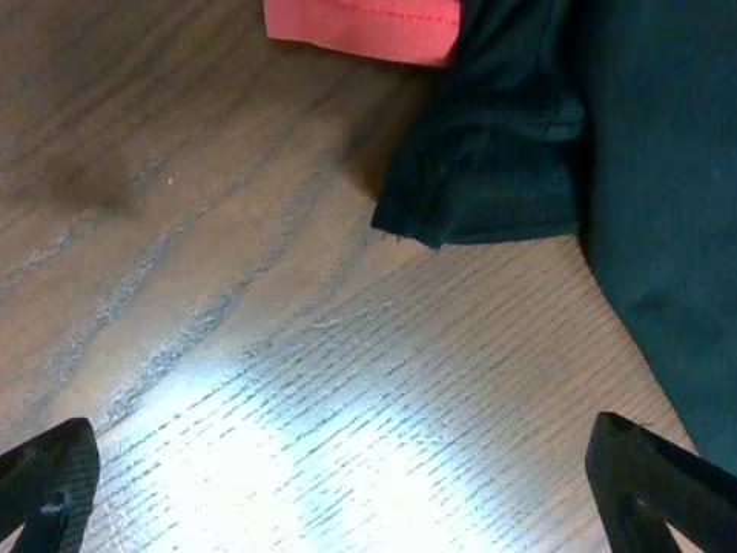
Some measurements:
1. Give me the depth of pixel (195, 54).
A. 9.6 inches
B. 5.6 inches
B
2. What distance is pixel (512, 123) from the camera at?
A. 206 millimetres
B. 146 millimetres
B
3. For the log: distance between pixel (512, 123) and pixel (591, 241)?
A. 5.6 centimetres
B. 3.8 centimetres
A
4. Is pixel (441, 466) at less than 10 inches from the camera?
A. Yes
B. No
A
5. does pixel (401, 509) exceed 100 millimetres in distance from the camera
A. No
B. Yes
B
